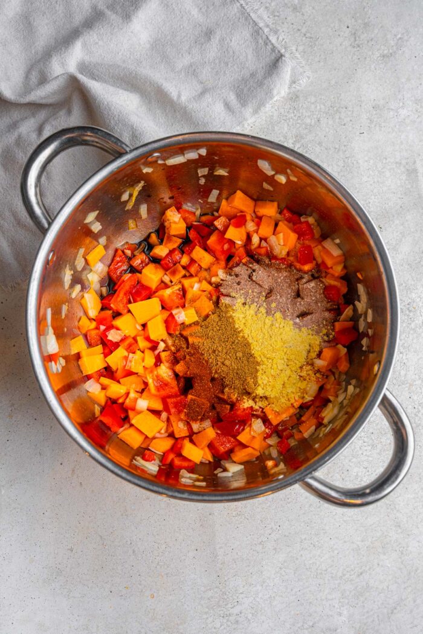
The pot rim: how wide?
239 mm

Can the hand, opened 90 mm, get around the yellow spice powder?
yes

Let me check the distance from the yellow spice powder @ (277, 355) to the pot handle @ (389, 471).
112 mm

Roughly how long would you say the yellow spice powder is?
74 mm

